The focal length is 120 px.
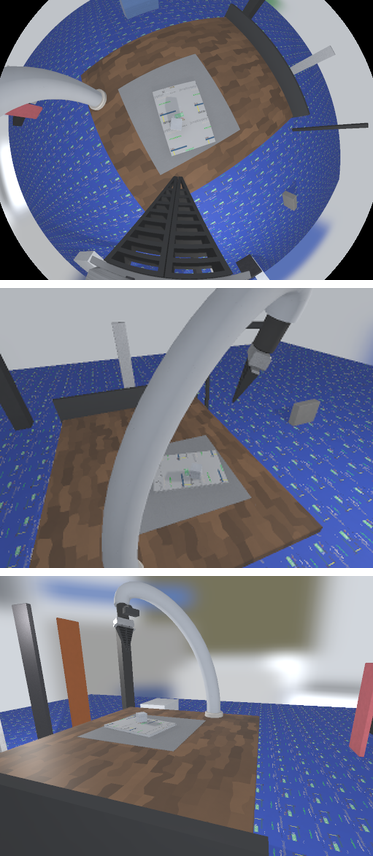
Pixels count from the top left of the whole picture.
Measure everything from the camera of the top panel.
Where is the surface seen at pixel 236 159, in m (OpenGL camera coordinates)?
(0.205, -0.078, -0.472)

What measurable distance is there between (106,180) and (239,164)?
1.455 meters

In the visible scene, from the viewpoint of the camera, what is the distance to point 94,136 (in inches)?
41.90

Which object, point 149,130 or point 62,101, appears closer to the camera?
point 149,130

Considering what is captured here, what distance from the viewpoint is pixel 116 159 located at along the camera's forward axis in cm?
42.2

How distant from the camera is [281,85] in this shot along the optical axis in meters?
0.488

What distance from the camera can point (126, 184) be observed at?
16.81 inches

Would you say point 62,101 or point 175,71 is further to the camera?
point 62,101

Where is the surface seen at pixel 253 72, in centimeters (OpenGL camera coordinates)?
(33.0, 33.0, -48.0)

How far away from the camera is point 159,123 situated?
438 mm

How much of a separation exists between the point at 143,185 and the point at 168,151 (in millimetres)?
171

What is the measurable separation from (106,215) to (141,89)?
5.024ft

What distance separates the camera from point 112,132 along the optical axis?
1.376 feet

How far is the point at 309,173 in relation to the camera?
1411 millimetres

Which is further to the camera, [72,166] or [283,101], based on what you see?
[72,166]

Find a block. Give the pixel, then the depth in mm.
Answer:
(176, 124), 397 mm

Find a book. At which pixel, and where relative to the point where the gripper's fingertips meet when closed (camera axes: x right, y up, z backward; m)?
(188, 109), offset (0.015, 0.155, -0.294)

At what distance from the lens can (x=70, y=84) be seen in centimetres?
18.8

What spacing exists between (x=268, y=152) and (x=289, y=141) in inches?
18.98
